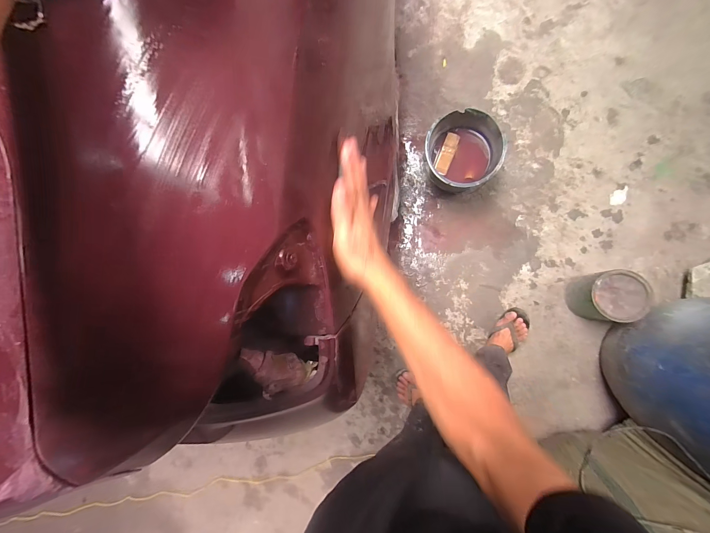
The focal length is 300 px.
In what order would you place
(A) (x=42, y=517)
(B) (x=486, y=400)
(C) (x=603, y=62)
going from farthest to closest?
(A) (x=42, y=517)
(C) (x=603, y=62)
(B) (x=486, y=400)

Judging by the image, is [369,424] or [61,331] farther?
[369,424]

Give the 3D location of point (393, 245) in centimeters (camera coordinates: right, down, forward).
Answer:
(16.1, -8.7, 125.2)

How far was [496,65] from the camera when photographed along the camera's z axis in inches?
43.02

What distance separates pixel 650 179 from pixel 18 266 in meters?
1.503

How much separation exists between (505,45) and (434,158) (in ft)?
1.555

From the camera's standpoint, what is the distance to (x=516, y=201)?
3.754 feet

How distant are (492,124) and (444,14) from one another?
53.1cm

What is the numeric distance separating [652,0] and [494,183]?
26.74 inches

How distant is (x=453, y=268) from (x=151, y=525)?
1837 mm

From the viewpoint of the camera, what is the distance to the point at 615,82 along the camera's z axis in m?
1.006

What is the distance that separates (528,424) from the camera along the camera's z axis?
1.150 m

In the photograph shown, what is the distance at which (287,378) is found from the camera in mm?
470

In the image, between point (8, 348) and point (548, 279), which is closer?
point (8, 348)

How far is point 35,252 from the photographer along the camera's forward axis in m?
0.210

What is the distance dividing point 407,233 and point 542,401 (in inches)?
32.23

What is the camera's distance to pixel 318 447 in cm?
129.0

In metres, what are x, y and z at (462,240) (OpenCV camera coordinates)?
(0.429, -0.104, 1.194)

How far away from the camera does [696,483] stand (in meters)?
0.686

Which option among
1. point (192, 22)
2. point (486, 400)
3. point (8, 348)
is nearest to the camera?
point (8, 348)

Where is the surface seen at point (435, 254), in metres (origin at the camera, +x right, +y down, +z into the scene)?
(0.327, -0.049, 1.214)

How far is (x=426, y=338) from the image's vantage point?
35.7 centimetres
